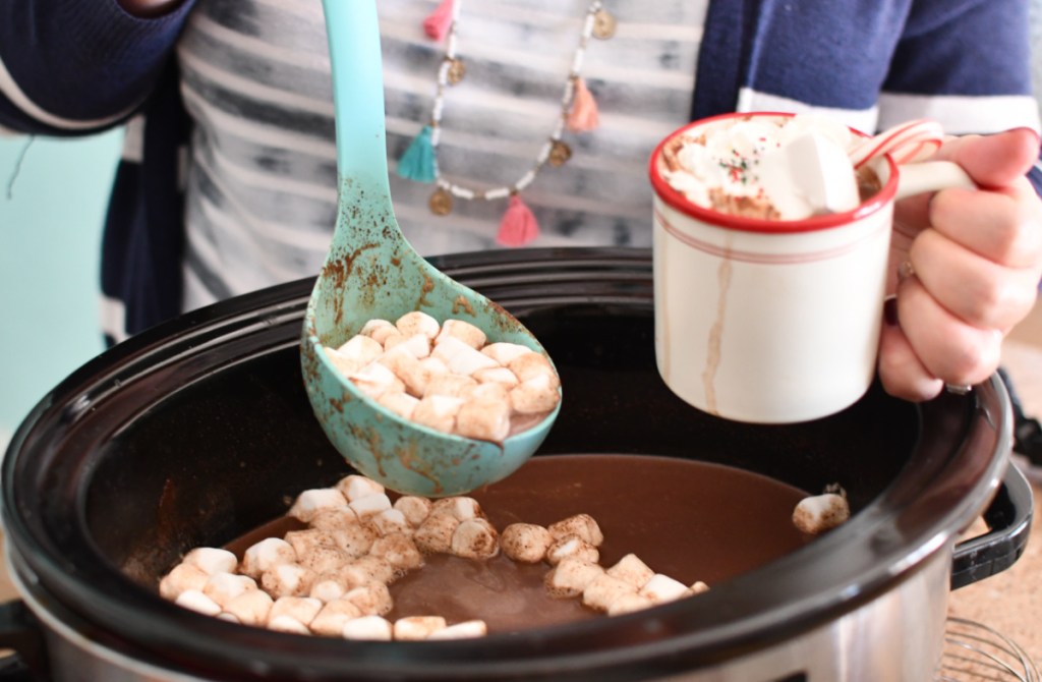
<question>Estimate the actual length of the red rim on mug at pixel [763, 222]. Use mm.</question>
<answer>76 millimeters</answer>
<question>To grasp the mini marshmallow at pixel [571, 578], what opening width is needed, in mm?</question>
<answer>14 millimeters</answer>
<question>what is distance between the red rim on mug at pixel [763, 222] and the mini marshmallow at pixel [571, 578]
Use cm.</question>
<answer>17.3 centimeters</answer>
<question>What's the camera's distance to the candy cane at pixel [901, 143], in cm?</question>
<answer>57.7 centimeters</answer>
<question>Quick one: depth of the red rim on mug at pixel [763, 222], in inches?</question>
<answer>21.3 inches</answer>
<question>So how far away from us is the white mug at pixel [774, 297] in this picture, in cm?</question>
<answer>55.9 centimeters</answer>
